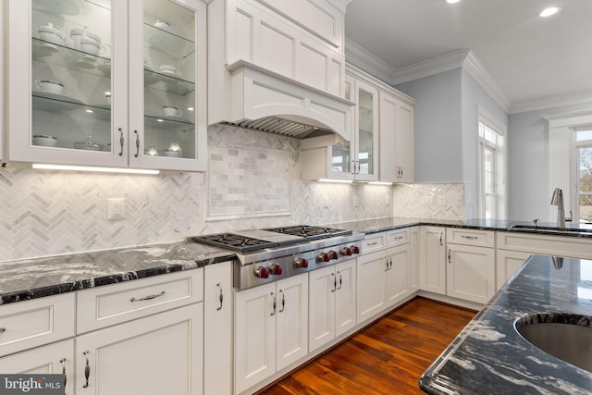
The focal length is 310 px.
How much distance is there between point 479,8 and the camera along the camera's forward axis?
112 inches

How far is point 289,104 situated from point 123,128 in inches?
41.9

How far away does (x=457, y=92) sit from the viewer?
3734 millimetres

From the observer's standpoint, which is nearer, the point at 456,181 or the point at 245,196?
the point at 245,196

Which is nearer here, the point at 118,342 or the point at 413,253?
the point at 118,342

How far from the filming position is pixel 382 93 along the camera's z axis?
11.6 feet

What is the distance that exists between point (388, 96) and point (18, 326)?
12.1 feet

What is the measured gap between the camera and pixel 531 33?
3.29 m

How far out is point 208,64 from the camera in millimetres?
2000

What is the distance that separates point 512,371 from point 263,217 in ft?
7.03

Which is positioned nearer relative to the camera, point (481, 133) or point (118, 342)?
point (118, 342)

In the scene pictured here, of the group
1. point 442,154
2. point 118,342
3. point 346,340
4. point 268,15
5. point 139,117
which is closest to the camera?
point 118,342

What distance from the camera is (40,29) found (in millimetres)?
1389

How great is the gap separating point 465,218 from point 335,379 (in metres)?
2.63

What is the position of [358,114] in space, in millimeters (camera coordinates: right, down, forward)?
(656, -874, 3219)

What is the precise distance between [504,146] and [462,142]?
2647 mm

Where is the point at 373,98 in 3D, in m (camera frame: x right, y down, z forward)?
(0.87, -1.11, 3.44)

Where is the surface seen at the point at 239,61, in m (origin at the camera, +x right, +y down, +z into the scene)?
(-0.34, -0.82, 1.85)

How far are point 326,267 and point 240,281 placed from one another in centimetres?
79

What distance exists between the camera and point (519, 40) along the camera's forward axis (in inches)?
134

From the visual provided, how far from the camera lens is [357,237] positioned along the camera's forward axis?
2.53 meters

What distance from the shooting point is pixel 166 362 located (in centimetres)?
147

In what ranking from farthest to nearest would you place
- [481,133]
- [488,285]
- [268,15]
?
1. [481,133]
2. [488,285]
3. [268,15]
